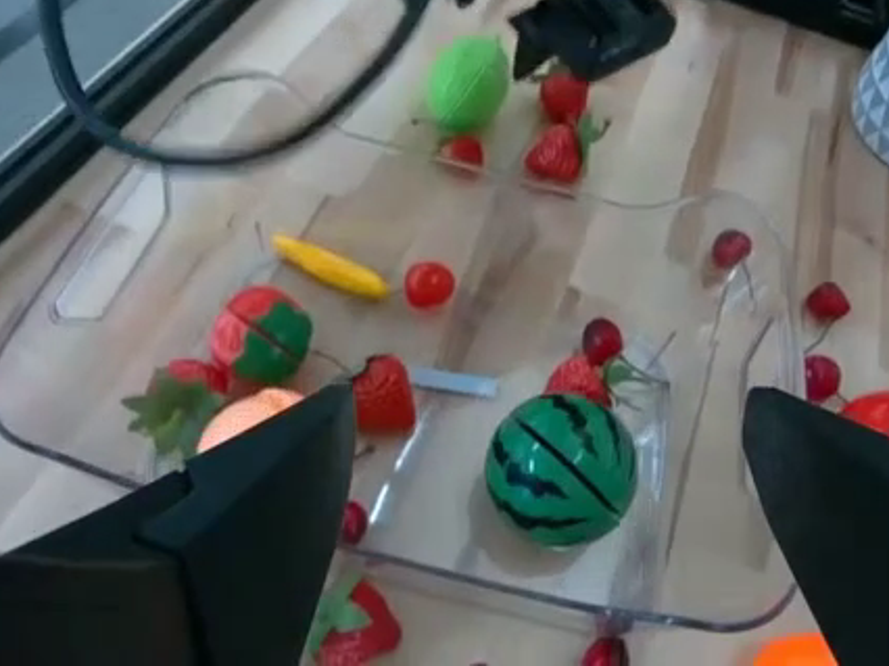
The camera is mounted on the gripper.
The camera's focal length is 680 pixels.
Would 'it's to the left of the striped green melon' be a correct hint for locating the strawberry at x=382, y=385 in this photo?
yes
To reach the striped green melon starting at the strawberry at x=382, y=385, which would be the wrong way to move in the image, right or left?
left
